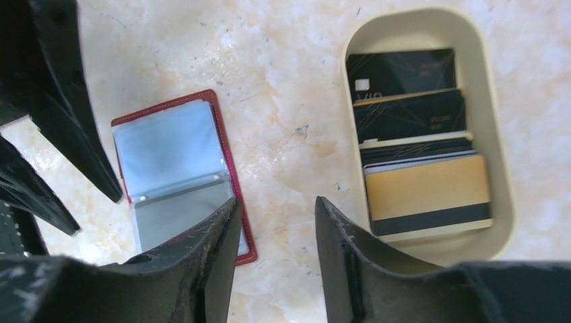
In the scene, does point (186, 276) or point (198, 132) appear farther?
point (198, 132)

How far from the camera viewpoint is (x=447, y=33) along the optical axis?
0.246m

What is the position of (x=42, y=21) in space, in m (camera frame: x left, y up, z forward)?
(0.111, 0.064, 0.131)

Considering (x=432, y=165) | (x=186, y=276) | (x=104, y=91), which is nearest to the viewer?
(x=186, y=276)

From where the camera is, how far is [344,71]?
0.739 feet

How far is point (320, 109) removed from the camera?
25.6 centimetres

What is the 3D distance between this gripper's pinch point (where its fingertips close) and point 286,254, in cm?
11.7

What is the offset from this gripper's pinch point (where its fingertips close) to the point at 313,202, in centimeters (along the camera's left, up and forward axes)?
(-2.8, -1.3, 10.2)

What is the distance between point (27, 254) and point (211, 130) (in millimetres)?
216

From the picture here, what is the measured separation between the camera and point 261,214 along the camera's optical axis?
25.5cm

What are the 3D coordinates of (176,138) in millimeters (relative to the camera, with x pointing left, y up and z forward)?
(96, 22, 256)

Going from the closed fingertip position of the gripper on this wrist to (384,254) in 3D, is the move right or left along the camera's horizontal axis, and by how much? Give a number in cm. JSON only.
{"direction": "right", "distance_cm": 3.1}

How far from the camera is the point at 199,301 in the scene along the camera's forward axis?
0.076 metres

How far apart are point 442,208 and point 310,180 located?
104mm

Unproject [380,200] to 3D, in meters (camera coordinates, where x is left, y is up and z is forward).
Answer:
(-0.071, -0.028, 0.218)

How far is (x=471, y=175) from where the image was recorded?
0.696 feet

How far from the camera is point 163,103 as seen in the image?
10.52 inches

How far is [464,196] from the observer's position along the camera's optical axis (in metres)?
0.212

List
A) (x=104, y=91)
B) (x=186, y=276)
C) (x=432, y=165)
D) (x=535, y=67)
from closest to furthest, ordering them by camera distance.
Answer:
(x=186, y=276) < (x=432, y=165) < (x=535, y=67) < (x=104, y=91)

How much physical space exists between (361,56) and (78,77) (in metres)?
0.200

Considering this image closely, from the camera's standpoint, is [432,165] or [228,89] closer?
[432,165]

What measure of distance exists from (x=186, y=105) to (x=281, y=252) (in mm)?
154

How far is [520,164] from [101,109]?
37.7cm

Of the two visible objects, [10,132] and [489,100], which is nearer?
[489,100]

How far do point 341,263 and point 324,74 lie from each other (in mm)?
202

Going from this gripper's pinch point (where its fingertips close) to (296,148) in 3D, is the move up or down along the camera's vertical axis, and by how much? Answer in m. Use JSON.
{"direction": "up", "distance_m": 0.034}

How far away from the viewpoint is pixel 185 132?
0.256m
